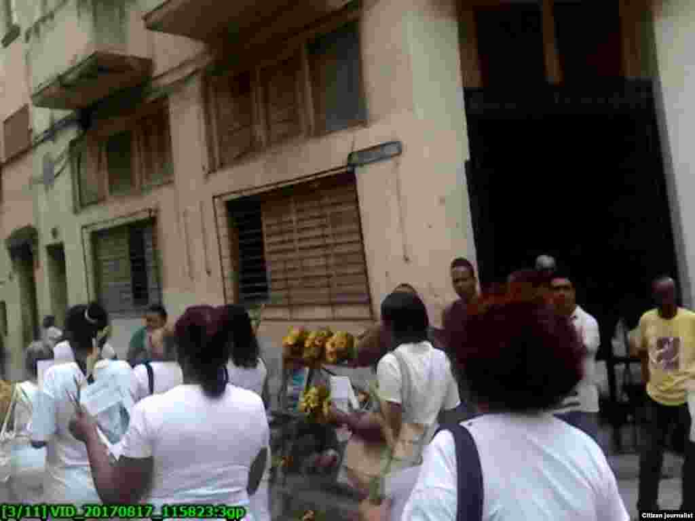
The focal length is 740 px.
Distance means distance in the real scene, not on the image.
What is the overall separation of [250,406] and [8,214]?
44.0 ft

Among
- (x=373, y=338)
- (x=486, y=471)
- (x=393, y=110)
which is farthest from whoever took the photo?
(x=393, y=110)

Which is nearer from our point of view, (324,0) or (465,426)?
(465,426)

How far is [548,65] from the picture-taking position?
701cm

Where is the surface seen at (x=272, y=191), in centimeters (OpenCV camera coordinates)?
(-83, -76, 818)

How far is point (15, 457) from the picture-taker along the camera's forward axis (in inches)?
150

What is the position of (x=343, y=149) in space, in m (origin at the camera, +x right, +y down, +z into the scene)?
(-0.04, -1.07, 7.12)

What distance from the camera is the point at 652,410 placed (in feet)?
15.9

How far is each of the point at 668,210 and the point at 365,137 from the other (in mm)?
2947

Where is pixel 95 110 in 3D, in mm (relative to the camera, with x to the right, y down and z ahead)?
(-3820, -2267, 11203)

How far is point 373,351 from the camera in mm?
4434

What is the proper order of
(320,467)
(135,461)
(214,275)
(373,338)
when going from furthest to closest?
(214,275) → (320,467) → (373,338) → (135,461)

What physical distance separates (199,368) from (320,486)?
9.52ft

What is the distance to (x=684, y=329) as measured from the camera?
15.5 feet

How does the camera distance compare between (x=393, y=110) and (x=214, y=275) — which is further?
(x=214, y=275)

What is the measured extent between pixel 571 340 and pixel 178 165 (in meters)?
8.39

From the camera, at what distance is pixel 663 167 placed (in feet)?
22.9

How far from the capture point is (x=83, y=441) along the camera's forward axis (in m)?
2.97

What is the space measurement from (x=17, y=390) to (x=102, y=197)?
8061 millimetres

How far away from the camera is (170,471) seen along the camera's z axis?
240 cm

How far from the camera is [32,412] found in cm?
329

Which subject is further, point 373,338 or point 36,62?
point 36,62

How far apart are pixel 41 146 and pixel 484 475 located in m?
12.7
